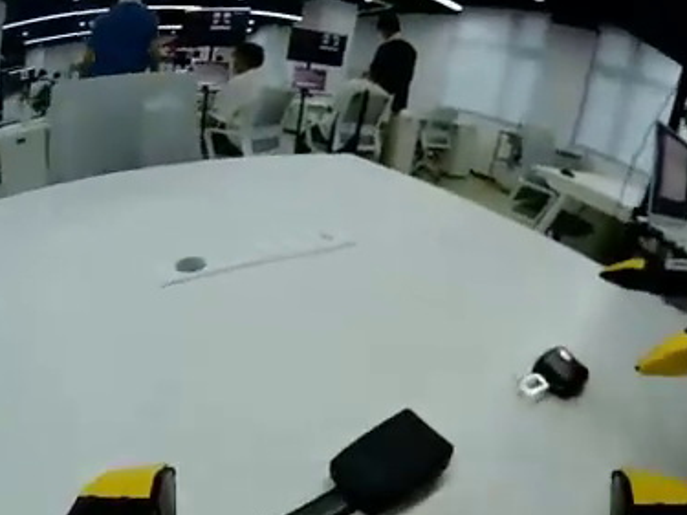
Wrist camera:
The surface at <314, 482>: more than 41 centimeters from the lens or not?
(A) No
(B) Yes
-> A
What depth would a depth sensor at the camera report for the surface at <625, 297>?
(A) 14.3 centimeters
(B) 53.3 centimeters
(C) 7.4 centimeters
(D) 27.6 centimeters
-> B
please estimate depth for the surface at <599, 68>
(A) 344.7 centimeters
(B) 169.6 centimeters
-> A
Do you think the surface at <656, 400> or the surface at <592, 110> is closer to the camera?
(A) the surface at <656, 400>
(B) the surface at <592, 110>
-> A
